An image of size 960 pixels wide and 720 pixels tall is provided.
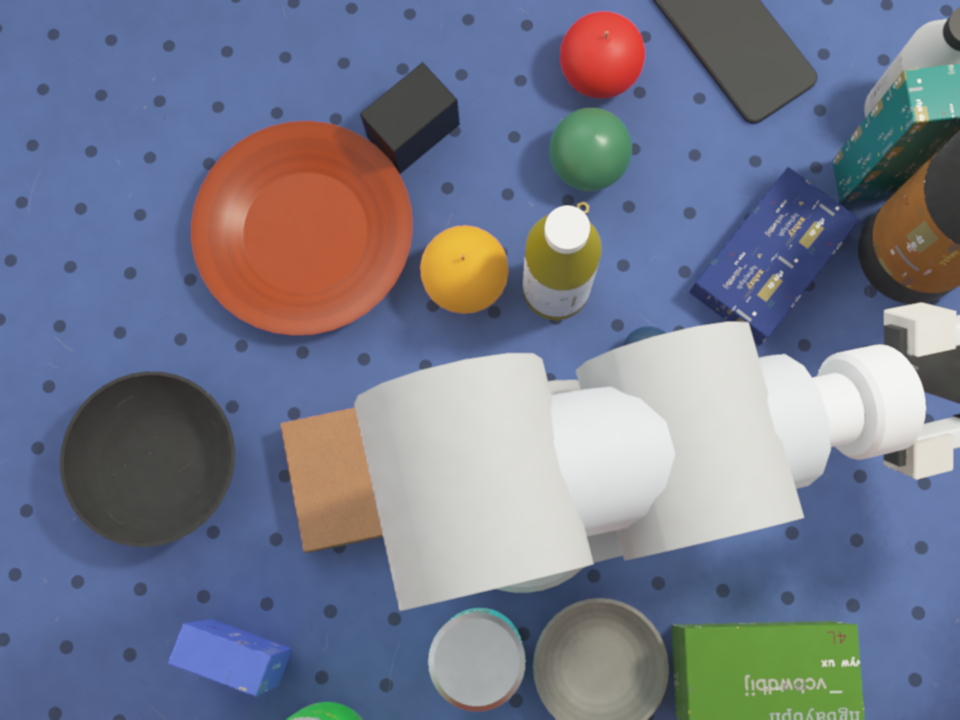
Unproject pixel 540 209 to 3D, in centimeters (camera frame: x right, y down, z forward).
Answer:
(5.0, -12.5, 98.9)

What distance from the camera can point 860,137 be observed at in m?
0.92

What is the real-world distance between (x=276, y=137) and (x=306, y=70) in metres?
0.07

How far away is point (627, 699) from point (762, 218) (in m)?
0.39

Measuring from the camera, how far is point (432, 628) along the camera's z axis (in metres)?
0.93

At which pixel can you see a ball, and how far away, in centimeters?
(590, 149), 93.0 centimeters

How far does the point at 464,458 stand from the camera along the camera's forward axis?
0.59 metres

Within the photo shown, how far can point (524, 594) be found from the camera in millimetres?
933

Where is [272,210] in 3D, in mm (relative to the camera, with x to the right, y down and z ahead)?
(-173, -125, 989)

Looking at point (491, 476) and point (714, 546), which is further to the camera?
point (714, 546)

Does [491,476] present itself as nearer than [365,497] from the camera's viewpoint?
Yes

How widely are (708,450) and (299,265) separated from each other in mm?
452

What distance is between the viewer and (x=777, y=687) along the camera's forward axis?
33.58 inches

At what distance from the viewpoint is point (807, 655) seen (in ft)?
2.81

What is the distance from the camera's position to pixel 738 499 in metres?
0.64

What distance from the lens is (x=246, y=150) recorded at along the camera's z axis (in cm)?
98.4

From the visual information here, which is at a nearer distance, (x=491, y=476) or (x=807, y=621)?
(x=491, y=476)

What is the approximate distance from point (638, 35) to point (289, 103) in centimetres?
29.8
